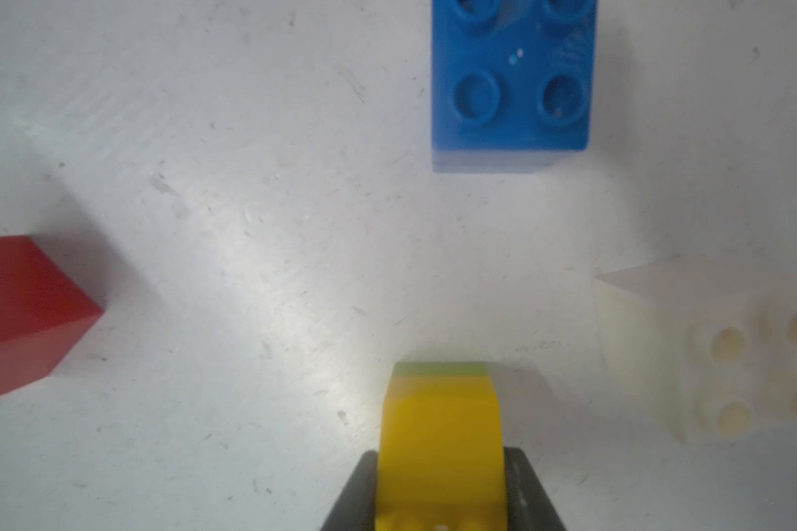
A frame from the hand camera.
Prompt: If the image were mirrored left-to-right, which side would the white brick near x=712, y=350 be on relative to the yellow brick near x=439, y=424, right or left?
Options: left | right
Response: left

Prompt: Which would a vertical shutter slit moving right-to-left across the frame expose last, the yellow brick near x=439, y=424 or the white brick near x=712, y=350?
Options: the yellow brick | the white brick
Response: the yellow brick

